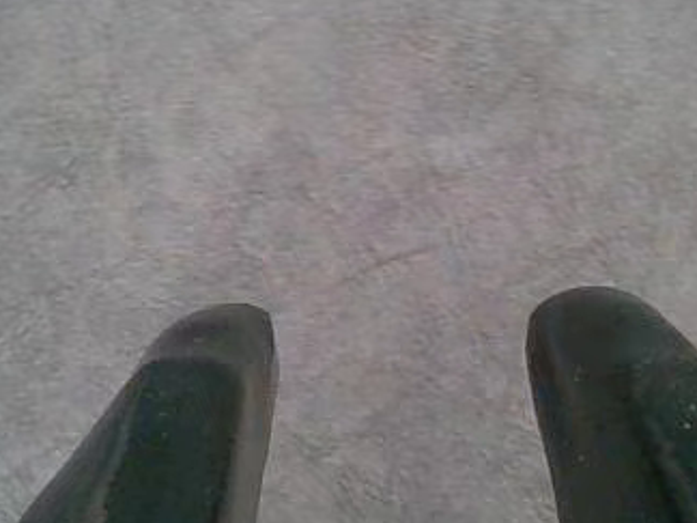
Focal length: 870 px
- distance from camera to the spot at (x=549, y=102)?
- roughly 22.0 cm
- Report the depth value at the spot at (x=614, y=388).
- roughly 7.7 cm
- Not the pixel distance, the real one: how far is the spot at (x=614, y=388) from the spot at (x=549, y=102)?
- roughly 15.5 cm
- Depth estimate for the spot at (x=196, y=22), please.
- roughly 21.6 cm
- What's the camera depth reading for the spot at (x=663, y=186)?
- roughly 22.5 cm
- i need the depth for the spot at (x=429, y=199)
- roughly 21.7 cm
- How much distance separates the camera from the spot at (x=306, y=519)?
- roughly 22.6 cm
